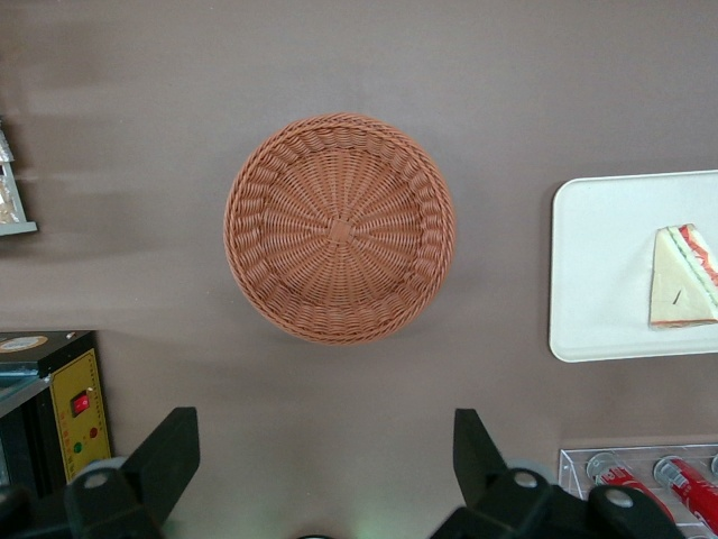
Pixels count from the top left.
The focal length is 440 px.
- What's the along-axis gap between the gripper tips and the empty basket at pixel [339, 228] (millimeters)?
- 442 millimeters
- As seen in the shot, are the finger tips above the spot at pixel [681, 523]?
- yes
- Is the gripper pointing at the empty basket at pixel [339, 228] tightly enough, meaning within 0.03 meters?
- no
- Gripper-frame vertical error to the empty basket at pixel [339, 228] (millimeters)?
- 43 millimeters up
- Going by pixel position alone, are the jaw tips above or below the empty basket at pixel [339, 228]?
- below
